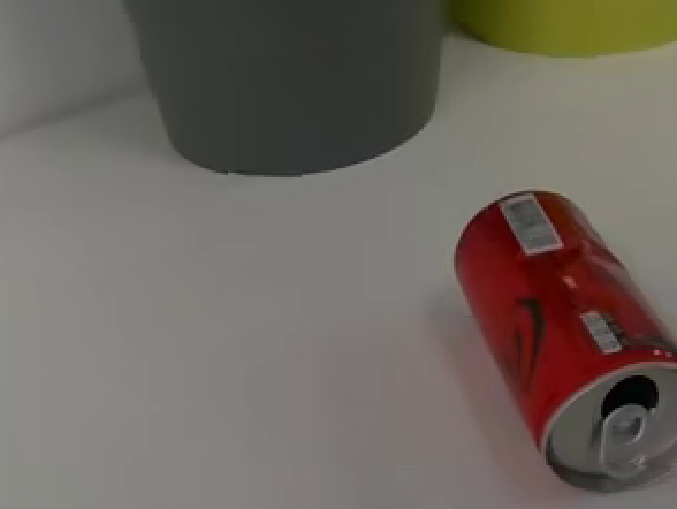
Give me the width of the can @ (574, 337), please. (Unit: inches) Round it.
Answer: approximately 2 inches
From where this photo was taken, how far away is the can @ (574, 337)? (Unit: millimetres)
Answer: approximately 273 millimetres
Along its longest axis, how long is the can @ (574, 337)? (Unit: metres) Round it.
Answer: approximately 0.11 metres
